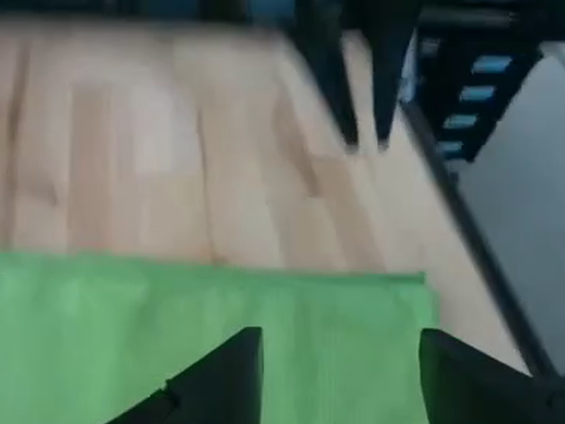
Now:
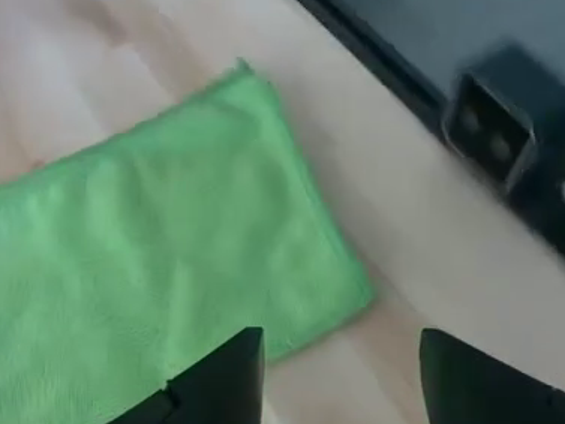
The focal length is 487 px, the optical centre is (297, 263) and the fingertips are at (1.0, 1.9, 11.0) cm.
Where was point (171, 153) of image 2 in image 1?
[341, 315]
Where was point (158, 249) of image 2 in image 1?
[309, 395]
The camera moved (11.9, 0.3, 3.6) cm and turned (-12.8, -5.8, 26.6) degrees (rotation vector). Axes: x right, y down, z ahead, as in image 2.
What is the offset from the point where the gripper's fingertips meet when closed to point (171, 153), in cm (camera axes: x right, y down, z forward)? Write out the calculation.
In image 1: (341, 315)
Lens distortion: small
With the camera's turn undone = (341, 315) rotated by (12.8, 5.8, -26.6) degrees = (384, 172)
Disparity in x = 384 - 171 = 213 px
Pixels from centre = 384 - 297 = 87 px
Depth = (focal length × move right - pixels from centre × move ahead) / disparity = (487 × 11.9 - 87 × 3.6) / 213 = (5795.3 - 313.2) / 213 = 5482.1 / 213 = 25.7 cm
Right of the camera = (x - centre x) × depth / focal length = (171 - 297) × 25.7 / 487 = -6.6 cm
Down from the camera = (y - centre y) × depth / focal length = (153 - 263) × 25.7 / 487 = -5.8 cm
Offset = (right, down, depth) - fingertips = (-6.6, -5.8, 25.7) - (1.0, 1.9, 11.0) = (-7.6, -7.7, 14.7) cm
Is that point where the fingertips would close? no
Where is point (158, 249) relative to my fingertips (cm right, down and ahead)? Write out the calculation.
In image 1: (309, 395)
Lens distortion: small
With the camera's turn undone = (309, 395) rotated by (12.8, 5.8, -26.6) degrees = (388, 258)
Disparity in x = 388 - 158 = 230 px
Pixels from centre = 388 - 297 = 91 px
Depth = (focal length × move right - pixels from centre × move ahead) / disparity = (487 × 11.9 - 91 × 3.6) / 230 = (5795.3 - 327.6) / 230 = 5467.7 / 230 = 23.8 cm
Right of the camera = (x - centre x) × depth / focal length = (158 - 297) × 23.8 / 487 = -6.8 cm
Down from the camera = (y - centre y) × depth / focal length = (249 - 263) × 23.8 / 487 = -0.7 cm
Offset = (right, down, depth) - fingertips = (-6.8, -0.7, 23.8) - (1.0, 1.9, 11.0) = (-7.8, -2.6, 12.8) cm
Is that point where the fingertips would close? no
